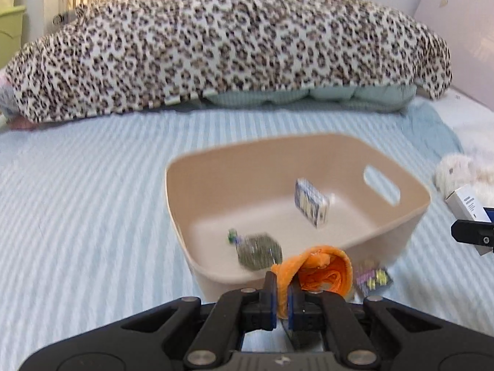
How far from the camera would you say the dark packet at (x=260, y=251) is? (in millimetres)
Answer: 324 millimetres.
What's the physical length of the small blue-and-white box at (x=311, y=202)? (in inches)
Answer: 2.7 inches.
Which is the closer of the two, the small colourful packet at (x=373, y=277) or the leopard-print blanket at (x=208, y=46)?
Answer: The small colourful packet.
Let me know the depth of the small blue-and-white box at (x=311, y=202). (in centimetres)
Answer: 38.8 centimetres.
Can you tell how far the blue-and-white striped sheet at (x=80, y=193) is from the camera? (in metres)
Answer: 0.372 metres.
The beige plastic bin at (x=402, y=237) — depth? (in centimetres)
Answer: 29.3 centimetres.
